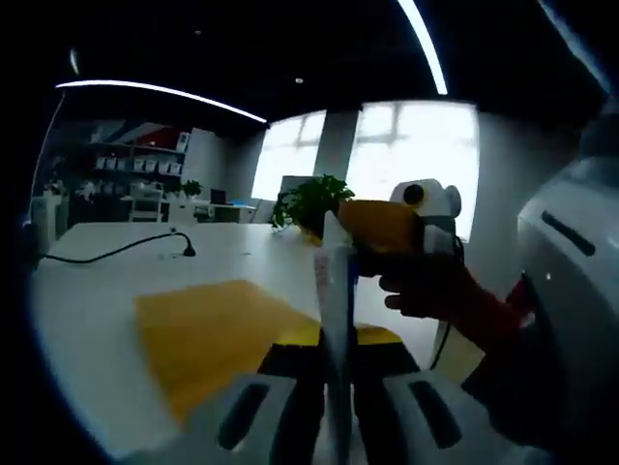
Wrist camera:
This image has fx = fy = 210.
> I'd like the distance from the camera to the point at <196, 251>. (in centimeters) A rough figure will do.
51 centimeters
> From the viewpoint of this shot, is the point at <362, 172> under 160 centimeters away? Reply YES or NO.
NO
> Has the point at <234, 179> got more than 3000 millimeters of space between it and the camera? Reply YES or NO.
YES
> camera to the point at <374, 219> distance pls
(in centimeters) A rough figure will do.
9 centimeters
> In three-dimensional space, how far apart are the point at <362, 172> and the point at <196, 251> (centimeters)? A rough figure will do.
267 centimeters
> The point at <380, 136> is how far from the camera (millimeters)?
2652 millimeters
